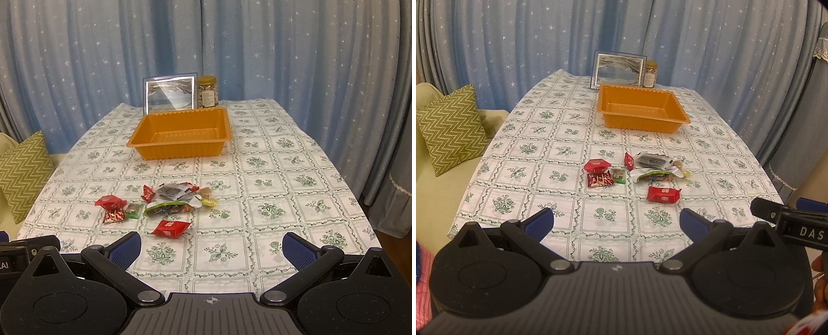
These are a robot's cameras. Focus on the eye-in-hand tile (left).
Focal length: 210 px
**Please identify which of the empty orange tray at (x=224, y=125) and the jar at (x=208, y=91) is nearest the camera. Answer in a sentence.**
The empty orange tray is nearer.

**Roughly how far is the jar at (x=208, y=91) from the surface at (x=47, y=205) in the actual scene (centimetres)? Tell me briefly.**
Straight line: 69.2 cm.

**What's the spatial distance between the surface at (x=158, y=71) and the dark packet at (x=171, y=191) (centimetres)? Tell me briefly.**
Somewhere around 78.4 cm.

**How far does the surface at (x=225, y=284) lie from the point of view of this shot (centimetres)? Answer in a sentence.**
It's about 28.2 cm away.

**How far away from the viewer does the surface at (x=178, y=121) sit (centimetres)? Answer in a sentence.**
The depth is 69.8 cm.

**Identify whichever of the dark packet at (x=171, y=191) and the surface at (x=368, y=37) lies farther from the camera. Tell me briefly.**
Looks like the surface at (x=368, y=37).

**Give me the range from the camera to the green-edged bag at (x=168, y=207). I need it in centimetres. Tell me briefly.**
About 41.7 cm from the camera.

